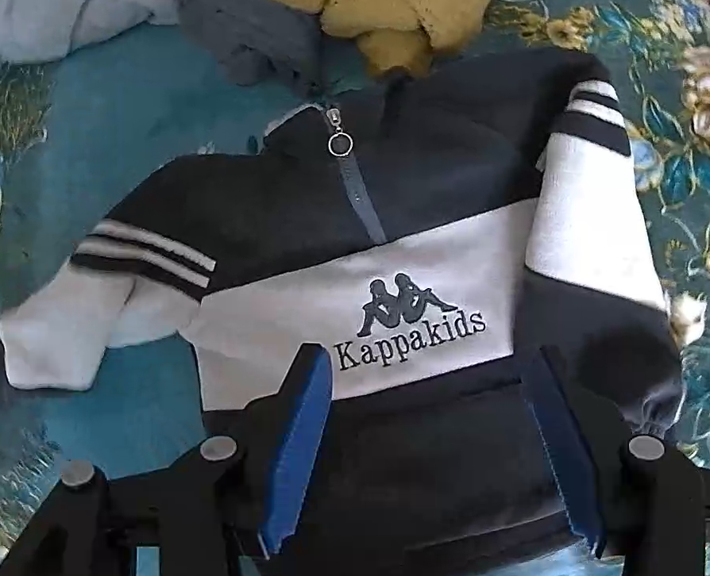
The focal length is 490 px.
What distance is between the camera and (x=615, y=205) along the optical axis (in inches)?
13.35

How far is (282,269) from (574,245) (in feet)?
0.81

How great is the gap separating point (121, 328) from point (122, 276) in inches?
2.27

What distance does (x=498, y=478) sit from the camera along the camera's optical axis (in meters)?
0.36

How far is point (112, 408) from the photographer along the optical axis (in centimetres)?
47.1

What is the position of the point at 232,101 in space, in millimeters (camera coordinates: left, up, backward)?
(140, 200, -498)

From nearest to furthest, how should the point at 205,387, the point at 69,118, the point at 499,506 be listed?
the point at 499,506
the point at 205,387
the point at 69,118

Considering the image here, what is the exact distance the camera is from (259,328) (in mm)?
426

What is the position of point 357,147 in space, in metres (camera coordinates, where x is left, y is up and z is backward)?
(-0.001, 0.114, -0.386)

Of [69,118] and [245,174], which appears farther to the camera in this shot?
[69,118]

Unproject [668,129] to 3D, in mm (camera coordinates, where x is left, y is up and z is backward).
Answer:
(-323, 159, -409)

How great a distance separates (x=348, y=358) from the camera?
40.6 cm

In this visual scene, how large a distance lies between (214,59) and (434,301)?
1.226 ft

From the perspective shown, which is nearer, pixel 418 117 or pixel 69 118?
pixel 418 117

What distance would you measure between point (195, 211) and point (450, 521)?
345 mm

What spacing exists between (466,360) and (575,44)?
356 millimetres

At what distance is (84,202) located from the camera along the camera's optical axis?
0.52 m

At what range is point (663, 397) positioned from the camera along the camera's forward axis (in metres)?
0.33

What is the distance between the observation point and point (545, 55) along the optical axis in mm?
361

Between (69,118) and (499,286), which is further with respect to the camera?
(69,118)

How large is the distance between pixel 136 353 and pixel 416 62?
405mm

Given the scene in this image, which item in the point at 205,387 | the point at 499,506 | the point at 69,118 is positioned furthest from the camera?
the point at 69,118

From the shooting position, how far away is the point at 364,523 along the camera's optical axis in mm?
382
